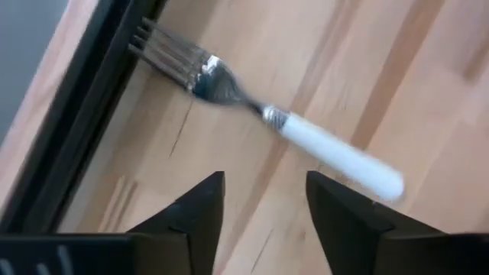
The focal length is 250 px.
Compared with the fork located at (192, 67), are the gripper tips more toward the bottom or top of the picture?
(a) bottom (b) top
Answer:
a
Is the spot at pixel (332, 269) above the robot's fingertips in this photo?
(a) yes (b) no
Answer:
b
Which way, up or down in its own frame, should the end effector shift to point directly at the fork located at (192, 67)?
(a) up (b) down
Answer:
a
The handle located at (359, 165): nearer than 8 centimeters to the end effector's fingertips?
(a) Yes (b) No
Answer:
a
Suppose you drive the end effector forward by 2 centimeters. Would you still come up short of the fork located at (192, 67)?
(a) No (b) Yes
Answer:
b
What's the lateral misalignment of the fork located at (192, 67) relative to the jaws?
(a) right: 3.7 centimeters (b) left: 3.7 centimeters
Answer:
b
